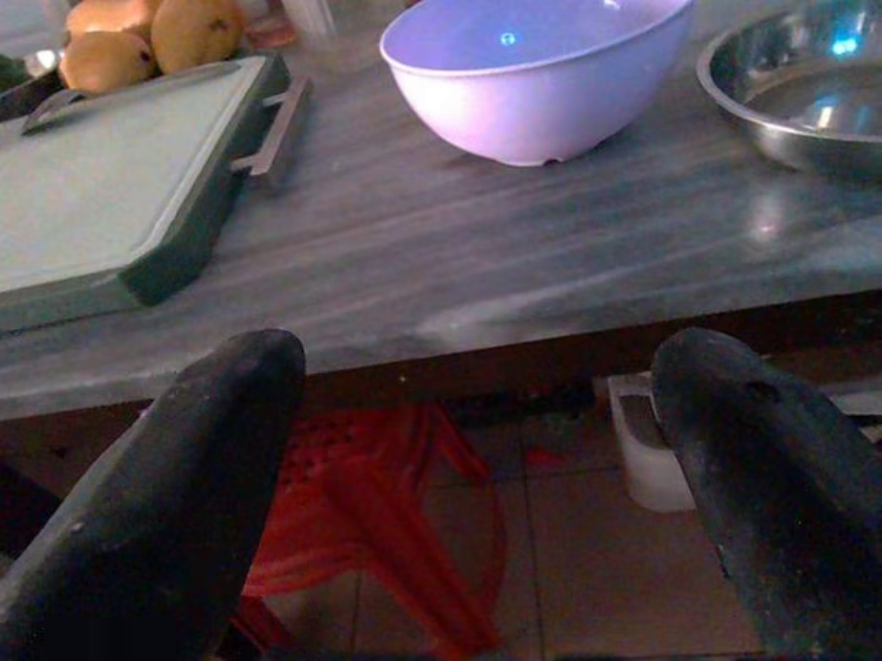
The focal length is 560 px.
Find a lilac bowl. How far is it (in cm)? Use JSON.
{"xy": [521, 81], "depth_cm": 20.3}
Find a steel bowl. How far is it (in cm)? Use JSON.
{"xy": [794, 76], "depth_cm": 23.9}
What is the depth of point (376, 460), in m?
0.483
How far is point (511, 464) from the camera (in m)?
0.924
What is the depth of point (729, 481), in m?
0.075
